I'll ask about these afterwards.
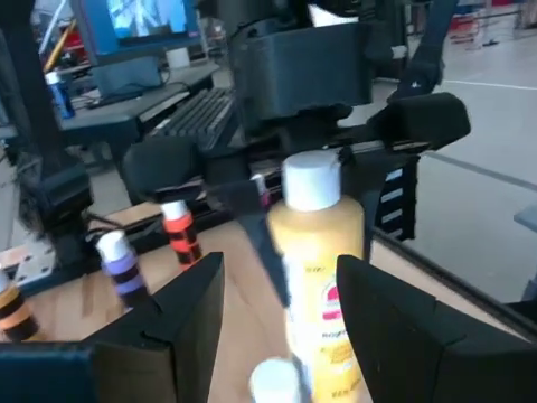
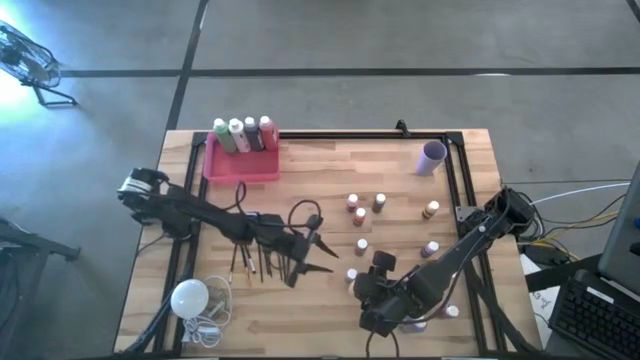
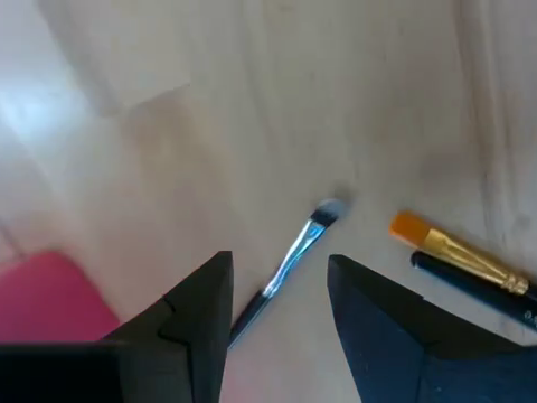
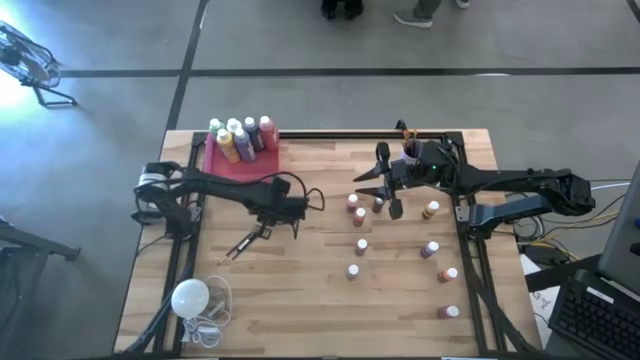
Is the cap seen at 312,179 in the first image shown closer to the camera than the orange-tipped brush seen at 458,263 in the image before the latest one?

no

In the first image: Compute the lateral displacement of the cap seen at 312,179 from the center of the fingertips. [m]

0.020 to the right

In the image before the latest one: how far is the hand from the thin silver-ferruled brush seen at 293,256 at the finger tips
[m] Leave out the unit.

0.028

